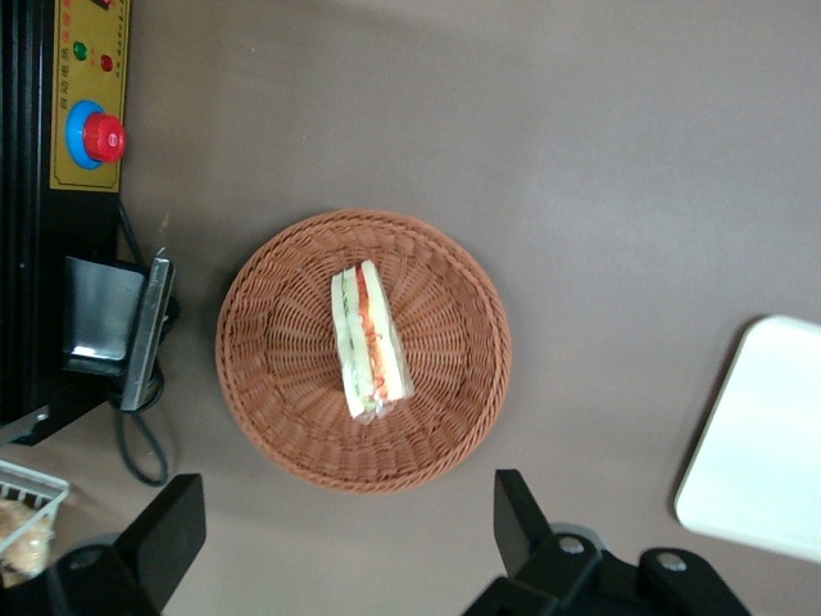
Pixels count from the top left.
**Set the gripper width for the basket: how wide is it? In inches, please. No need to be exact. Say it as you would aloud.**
eleven inches

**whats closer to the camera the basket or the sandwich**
the sandwich

